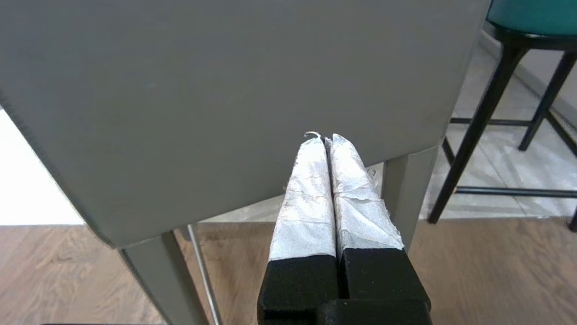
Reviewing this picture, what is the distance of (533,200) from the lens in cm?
97.9

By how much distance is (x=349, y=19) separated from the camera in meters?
0.231

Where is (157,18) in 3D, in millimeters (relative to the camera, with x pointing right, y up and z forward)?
(-76, 84, 186)

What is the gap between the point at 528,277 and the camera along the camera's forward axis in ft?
2.606

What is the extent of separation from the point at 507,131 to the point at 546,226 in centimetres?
48.8

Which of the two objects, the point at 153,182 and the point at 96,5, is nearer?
the point at 96,5

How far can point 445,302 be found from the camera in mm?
763

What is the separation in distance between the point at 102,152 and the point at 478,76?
183.4cm

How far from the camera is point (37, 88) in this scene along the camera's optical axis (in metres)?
0.187

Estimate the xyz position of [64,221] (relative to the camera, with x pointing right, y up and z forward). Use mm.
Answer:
(-710, -189, 1018)

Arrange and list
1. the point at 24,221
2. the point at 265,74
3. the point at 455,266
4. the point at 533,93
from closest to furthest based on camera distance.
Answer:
the point at 265,74 < the point at 455,266 < the point at 24,221 < the point at 533,93

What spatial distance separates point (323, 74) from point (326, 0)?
0.055 meters

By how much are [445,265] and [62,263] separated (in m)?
1.064

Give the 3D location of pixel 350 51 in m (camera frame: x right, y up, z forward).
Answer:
(0.049, 0.087, 0.249)

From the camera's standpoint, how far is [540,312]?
28.73 inches

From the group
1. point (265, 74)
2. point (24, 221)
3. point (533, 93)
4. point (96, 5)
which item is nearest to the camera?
point (96, 5)

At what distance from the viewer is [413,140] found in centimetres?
35.4

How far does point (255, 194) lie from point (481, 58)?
1.935 metres

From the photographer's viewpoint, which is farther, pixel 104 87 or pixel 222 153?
pixel 222 153

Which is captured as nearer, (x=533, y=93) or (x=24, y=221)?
(x=24, y=221)

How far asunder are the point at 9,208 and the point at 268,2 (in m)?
1.296

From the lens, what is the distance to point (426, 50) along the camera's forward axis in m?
0.274

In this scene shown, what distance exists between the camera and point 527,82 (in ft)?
4.853
